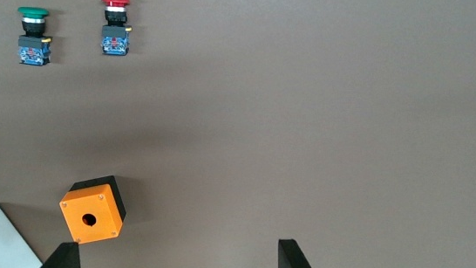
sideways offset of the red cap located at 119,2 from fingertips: 9.8 centimetres left
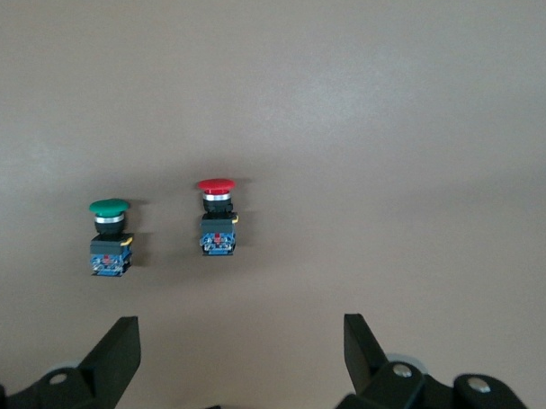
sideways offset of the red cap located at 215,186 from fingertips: 3.7 centimetres left
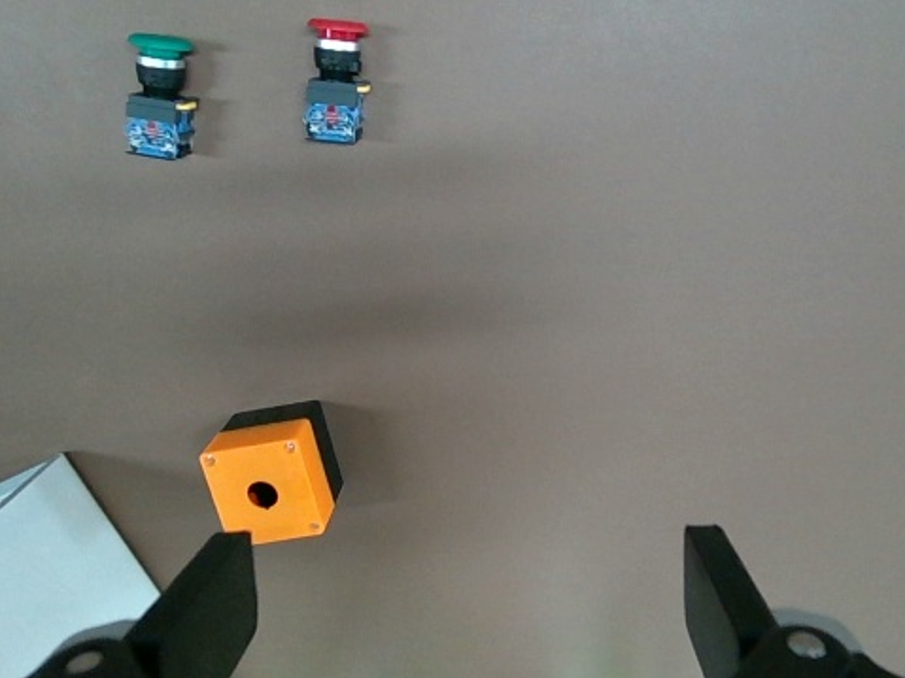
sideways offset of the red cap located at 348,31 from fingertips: 9.3 centimetres left
